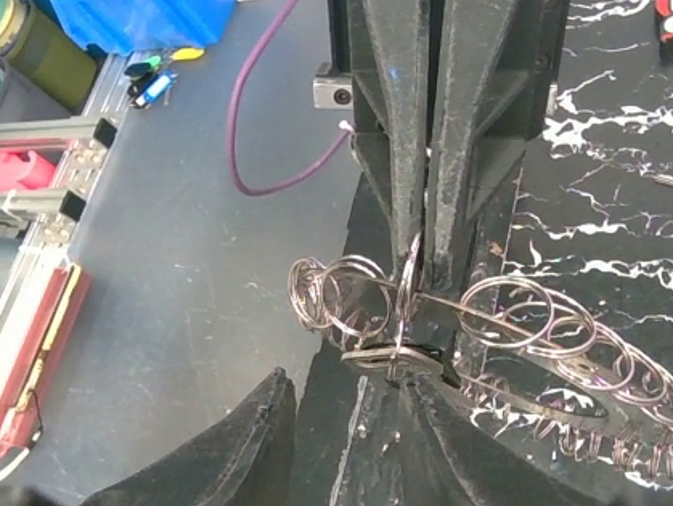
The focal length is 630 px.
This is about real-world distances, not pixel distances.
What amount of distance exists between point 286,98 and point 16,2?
182.0 cm

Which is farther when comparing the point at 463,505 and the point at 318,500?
the point at 318,500

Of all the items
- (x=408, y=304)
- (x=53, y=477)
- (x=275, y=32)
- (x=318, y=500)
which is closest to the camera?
(x=408, y=304)

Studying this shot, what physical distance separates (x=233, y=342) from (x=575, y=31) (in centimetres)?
43.6

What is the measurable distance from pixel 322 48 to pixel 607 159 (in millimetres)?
359

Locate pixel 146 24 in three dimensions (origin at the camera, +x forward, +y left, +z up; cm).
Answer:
(83.1, 24.2, 29.1)

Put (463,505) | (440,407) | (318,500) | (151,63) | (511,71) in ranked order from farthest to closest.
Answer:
(151,63), (318,500), (511,71), (440,407), (463,505)

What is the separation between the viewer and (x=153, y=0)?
0.78 metres

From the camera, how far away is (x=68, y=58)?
225.2cm

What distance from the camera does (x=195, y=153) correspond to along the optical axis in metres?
0.76

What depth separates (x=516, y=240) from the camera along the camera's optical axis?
52.6 cm

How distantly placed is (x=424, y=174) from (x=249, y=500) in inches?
3.84

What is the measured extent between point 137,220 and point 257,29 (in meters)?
0.28

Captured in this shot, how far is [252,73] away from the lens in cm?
77.4

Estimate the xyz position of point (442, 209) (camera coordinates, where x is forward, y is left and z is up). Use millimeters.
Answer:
(149, -25, 10)

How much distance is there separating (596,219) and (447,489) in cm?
47.3

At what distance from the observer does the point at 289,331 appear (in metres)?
0.58

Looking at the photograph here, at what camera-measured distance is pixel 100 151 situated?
838 millimetres

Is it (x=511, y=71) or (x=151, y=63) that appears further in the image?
(x=151, y=63)

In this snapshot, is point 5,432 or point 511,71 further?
point 5,432

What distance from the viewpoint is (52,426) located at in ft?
2.16

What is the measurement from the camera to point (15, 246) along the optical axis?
33.04 inches

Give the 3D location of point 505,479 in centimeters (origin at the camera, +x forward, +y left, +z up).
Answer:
(8.0, -2.2, -3.0)
